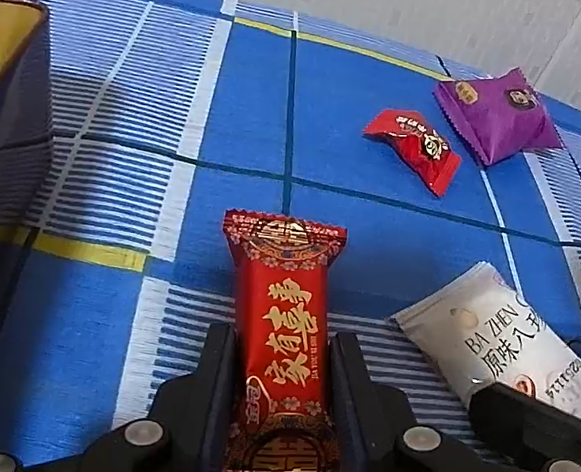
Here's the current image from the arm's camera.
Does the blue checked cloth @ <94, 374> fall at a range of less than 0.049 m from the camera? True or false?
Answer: False.
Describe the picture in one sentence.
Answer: Several wrapped snacks or candies in red, purple and white packaging are on a blue checked cloth, with dark gripper fingers around a long red one.
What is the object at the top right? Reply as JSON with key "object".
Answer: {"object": "purple wrapped packet"}
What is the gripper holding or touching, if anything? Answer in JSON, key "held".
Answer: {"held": "long red packet with gold Chinese characters"}
